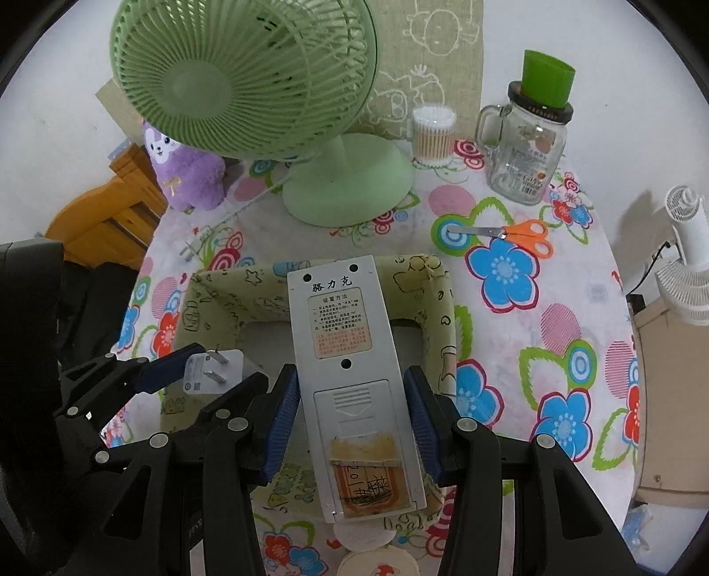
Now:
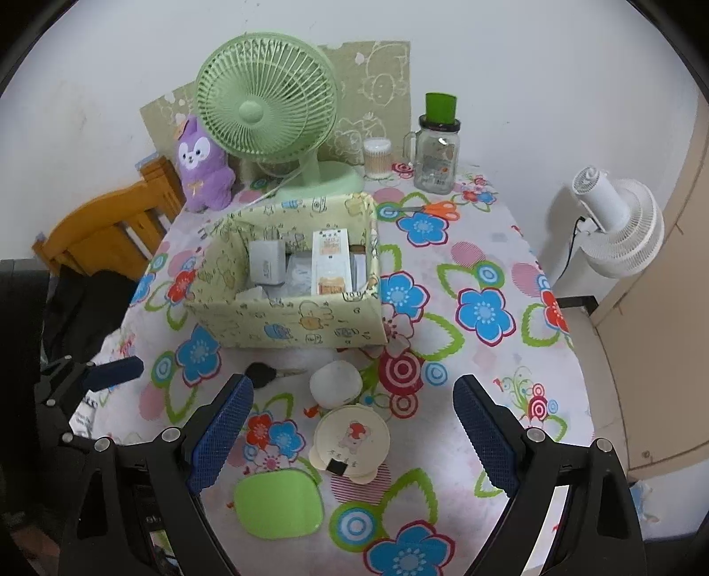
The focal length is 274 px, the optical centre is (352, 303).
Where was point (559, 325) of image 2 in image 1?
[632, 436]
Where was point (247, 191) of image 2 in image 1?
[246, 179]
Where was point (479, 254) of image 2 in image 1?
[574, 328]
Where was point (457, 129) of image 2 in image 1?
[567, 118]
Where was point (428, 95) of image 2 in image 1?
[528, 55]
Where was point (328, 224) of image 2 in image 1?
hidden
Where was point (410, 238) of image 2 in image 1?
[486, 292]
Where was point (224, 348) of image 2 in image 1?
hidden
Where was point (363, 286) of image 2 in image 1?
hidden
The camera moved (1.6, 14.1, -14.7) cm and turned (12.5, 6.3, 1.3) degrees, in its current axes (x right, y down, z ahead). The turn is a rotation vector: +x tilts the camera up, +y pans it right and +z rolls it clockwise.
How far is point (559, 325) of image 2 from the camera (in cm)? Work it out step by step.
Same point in image 1: (632, 436)
Lens distortion: too large to triangulate
Depth ≈ 29.0 cm
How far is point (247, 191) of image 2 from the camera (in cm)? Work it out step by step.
Same point in image 1: (246, 179)
Lens distortion: too large to triangulate
Depth ≈ 54.6 cm
